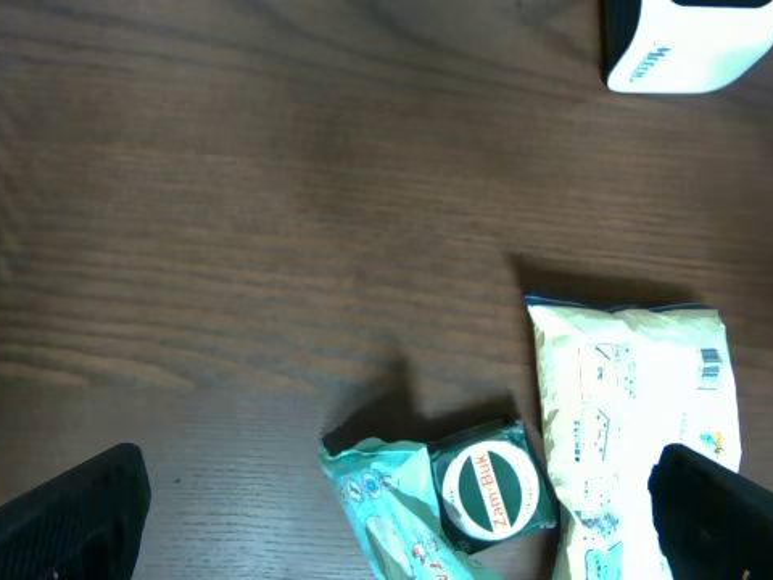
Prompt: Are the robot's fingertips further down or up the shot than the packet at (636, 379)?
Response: down

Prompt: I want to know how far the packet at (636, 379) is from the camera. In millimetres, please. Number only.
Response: 275

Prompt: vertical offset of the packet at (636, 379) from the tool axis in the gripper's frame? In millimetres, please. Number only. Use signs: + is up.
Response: -91

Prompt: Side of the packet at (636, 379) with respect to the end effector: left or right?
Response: right

